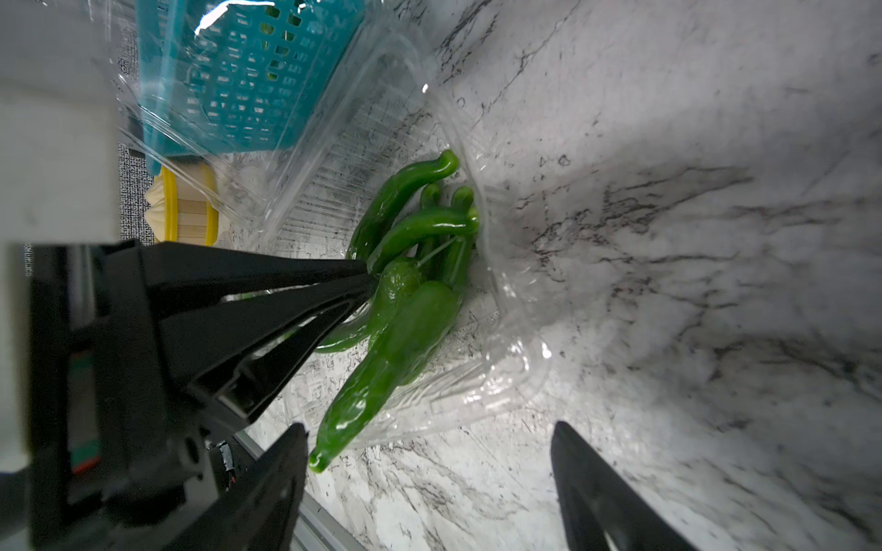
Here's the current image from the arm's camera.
Query: Robot, how far forward along the tool axis is the teal basket at [237, 62] from your fingertips?
Result: 166mm
Query: distance from fingertips to the small green pepper at [424, 173]?
Result: 123mm
Query: Along the tool's up/down axis, how far is the teal basket at [237, 62] from the gripper's pointing line?
Result: 109mm up
Query: To center the gripper on the teal basket at [237, 62], go left or right?
Result: left
